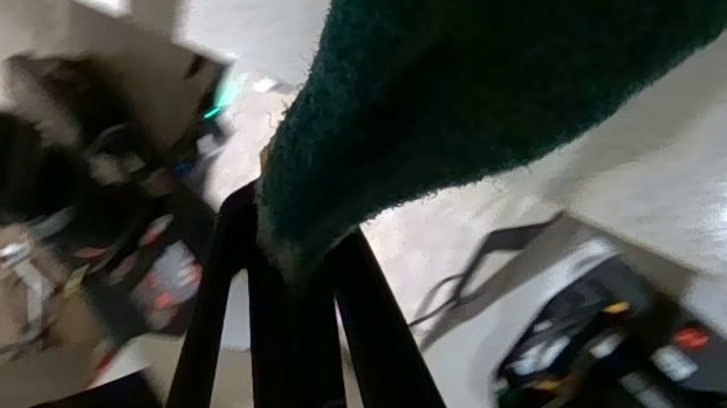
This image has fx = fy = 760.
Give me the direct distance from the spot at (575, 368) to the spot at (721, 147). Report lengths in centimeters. approx. 83.7 centimeters
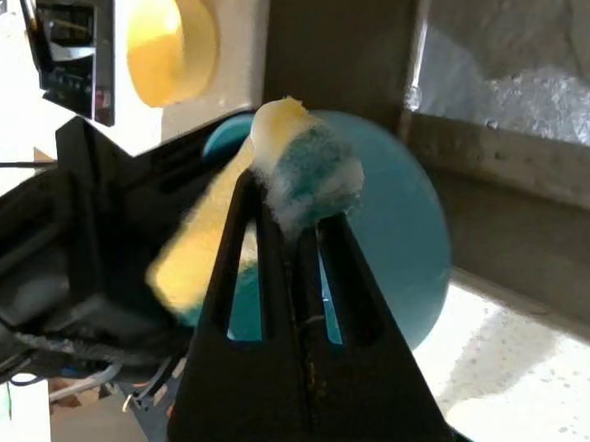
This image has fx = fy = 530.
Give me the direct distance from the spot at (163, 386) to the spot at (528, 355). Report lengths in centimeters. approx. 47.0 centimeters
